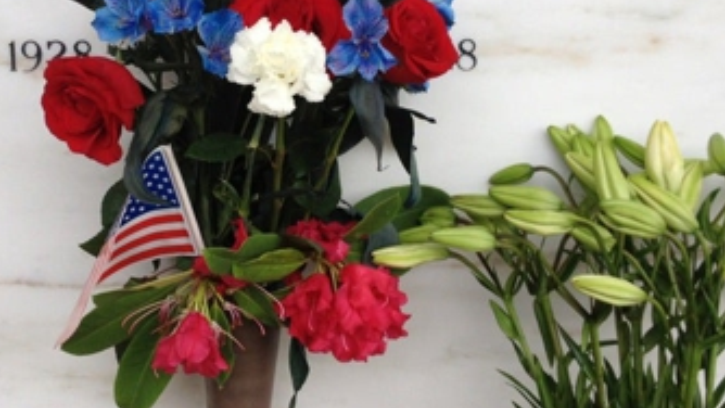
Question: Say whether the green stem located at (278, 172) is located less than 200 cm from the camera that shot this. Answer in JSON.
Answer: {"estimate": true}

Question: Say whether the small american flag is located less than 84 cm from the camera that shot this. Answer in JSON.
Answer: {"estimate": false}

Question: Say whether the white carnation located at (278, 66) is located less than 200 cm from the camera that shot this. Answer in JSON.
Answer: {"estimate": true}

Question: Say whether the floral arrangement in vase located at (246, 148) is located less than 60 cm from the camera that shot this. Answer in JSON.
Answer: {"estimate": false}

Question: Say whether the bronze vase located at (244, 391) is located less than 210 cm from the camera that shot this. Answer in JSON.
Answer: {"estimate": true}

Question: Say whether the spot at pixel (563, 137) is located less than 290 cm from the camera that shot this. Answer in JSON.
Answer: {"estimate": true}

Question: Length of the straight line joining the small american flag located at (144, 228) and the bronze vase located at (244, 391), in centimeters? Answer in JSON.
Answer: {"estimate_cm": 16.4}

Question: is the camera less than 50 cm away from the spot at pixel (591, 224)
Answer in JSON.
Answer: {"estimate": false}

